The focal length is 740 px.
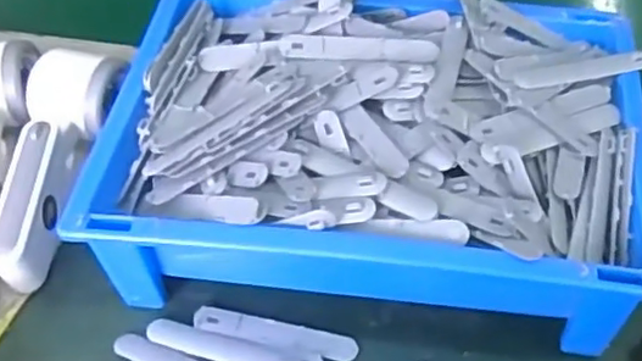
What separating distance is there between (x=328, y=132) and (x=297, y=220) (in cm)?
6.5

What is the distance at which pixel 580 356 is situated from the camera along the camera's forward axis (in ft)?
1.361

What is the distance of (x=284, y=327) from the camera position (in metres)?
0.437

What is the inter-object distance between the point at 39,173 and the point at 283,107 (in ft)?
0.532

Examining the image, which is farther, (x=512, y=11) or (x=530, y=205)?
(x=512, y=11)

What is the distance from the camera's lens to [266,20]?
47.2 centimetres

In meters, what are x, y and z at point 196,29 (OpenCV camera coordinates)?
(-0.077, -0.095, 0.471)

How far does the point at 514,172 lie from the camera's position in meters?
0.392

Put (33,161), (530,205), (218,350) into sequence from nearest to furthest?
(530,205) < (218,350) < (33,161)

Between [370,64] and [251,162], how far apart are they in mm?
92

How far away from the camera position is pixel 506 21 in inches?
18.11

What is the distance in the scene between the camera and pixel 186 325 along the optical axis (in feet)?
1.439

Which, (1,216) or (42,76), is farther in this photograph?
(42,76)

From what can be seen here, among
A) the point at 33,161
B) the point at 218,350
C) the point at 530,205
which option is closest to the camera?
the point at 530,205

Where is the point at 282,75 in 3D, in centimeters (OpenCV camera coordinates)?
(-2.2, -6.2, 43.4)

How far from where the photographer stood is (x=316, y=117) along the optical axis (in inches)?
16.67

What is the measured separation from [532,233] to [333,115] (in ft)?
0.427

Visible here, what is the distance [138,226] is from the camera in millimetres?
384

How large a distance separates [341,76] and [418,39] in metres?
0.059

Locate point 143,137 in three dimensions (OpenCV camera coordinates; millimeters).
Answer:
(-96, -24, 414)

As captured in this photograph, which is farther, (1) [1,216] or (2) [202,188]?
(1) [1,216]

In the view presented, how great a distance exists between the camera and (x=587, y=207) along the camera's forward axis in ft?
1.302

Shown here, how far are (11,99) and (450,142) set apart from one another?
11.50 inches
